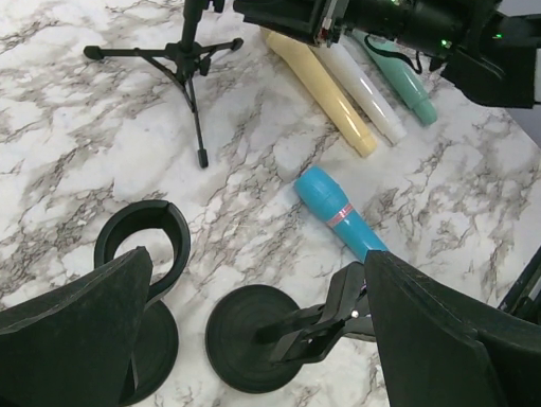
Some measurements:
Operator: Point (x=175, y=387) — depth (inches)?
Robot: 15.6
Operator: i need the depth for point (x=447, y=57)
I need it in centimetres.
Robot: 36.4
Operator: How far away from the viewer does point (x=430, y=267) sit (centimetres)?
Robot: 53.5
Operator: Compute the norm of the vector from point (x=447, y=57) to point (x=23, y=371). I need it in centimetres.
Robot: 38.7
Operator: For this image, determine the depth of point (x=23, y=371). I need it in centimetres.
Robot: 7.4
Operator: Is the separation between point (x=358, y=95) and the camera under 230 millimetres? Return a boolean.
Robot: False
